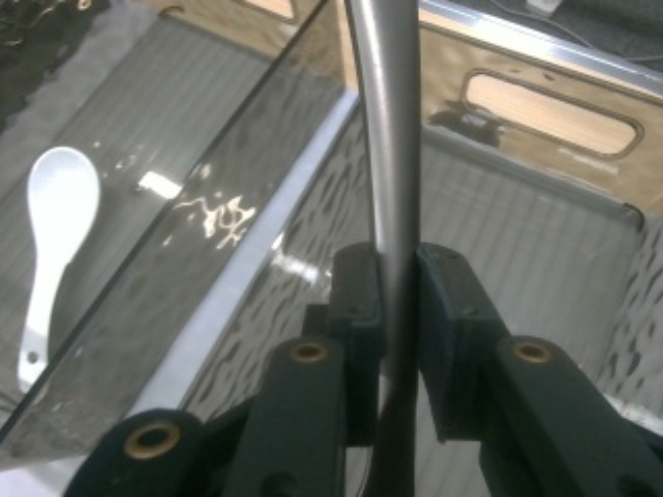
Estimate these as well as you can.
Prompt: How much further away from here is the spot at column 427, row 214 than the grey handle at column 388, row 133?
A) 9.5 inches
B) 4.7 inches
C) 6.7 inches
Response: C

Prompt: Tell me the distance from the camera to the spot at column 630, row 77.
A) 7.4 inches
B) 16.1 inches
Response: A

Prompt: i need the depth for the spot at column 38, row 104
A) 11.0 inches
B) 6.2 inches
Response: A

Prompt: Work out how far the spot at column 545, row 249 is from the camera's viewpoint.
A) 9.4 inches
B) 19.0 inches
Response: A

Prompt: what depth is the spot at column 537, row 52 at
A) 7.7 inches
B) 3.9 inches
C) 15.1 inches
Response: A

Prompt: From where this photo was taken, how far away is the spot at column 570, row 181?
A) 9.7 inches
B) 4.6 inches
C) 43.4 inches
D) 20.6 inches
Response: A

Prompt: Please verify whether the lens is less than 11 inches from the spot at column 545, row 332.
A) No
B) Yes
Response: B

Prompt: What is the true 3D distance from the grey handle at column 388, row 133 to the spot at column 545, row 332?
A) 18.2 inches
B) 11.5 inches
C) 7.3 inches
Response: C

